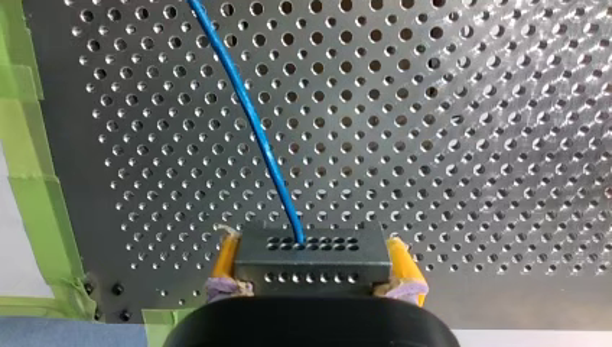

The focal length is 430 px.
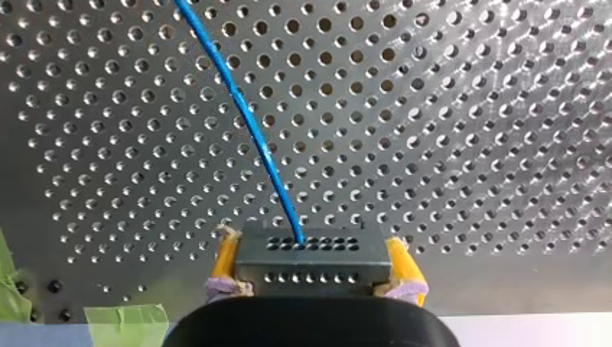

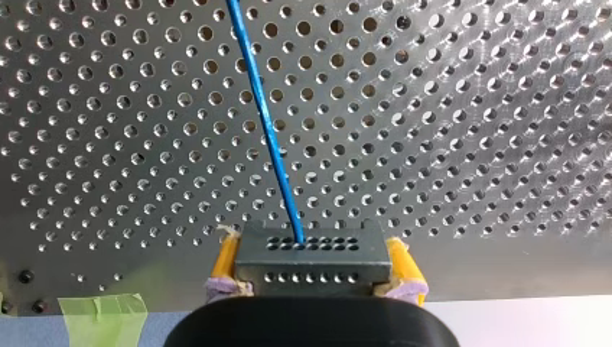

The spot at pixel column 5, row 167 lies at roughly 12.1 inches from the camera.
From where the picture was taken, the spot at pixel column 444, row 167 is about 12.0 inches away.
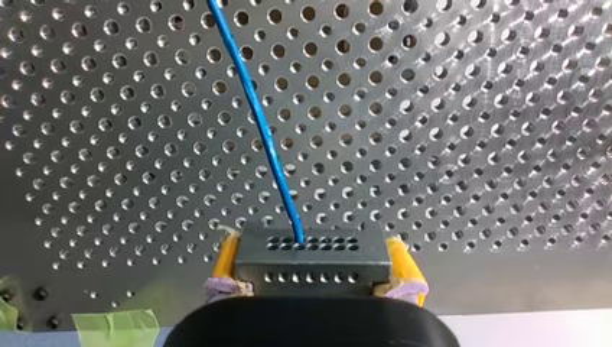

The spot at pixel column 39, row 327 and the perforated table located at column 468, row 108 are 15.1 inches apart.
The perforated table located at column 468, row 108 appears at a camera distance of 11.2 inches.
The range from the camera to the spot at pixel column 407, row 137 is 11.6 inches.
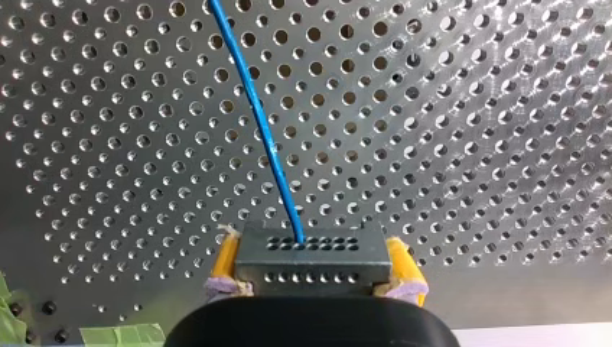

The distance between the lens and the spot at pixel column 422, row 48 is 10.5 inches.
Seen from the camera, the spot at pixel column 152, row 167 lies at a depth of 12.0 inches.
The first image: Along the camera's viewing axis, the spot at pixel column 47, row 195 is 14.5 inches out.
